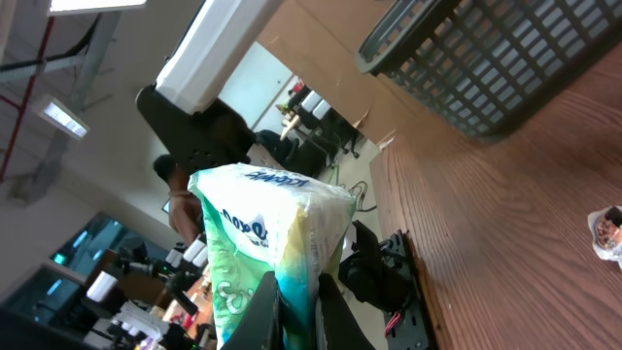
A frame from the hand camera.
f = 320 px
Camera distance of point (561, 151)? 45.9 centimeters.
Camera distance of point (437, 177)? 66.9 centimeters.
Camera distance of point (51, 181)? 441.1 centimeters.
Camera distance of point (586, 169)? 41.1 centimeters.
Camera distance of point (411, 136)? 88.6 centimeters.
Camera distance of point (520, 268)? 40.4 centimeters.
